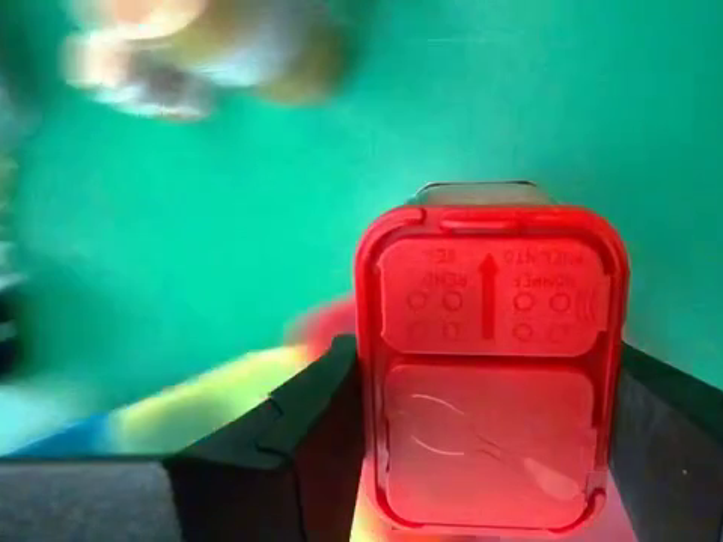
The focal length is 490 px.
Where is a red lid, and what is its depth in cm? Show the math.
Position in the image: (493, 283)
Edge pixels: (365, 370), (616, 370)
Size in the image = 616 − 365 = 251 px
Actual size ≈ 4.5 cm
Distance from the camera = focal length × actual size / size in the image = 490 × 4.5 / 251 = 8.8 cm
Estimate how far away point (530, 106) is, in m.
0.250
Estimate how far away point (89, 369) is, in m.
0.346
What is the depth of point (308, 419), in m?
0.067
